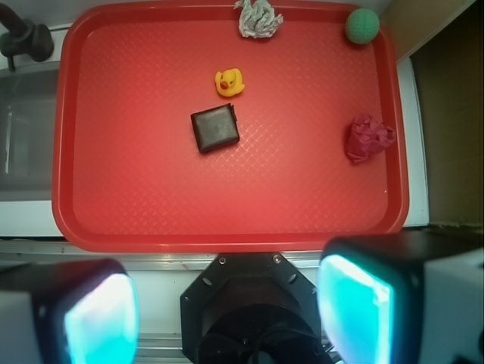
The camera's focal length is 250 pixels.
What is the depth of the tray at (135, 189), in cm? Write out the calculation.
Actual span ~ 40.3 cm
Edges: (56, 126), (402, 126)
Apparent span = 402 - 56 = 346 px
Distance = focal length * actual span / apparent span = 250 * 40.3 / 346 = 29.1 cm
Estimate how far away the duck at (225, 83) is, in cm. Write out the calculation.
Actual span ~ 3.1 cm
Edges: (216, 85), (242, 80)
Apparent span = sqrt((242 - 216)**2 + (85 - 80)**2) = 26 px
Distance = focal length * actual span / apparent span = 250 * 3.1 / 26 = 29.8 cm
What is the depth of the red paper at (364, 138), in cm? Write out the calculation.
Actual span ~ 4.9 cm
Edges: (348, 156), (381, 122)
Apparent span = sqrt((381 - 348)**2 + (156 - 122)**2) = 47 px
Distance = focal length * actual span / apparent span = 250 * 4.9 / 47 = 26.1 cm
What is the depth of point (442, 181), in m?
0.277
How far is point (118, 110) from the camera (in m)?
0.295
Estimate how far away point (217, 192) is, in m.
0.290
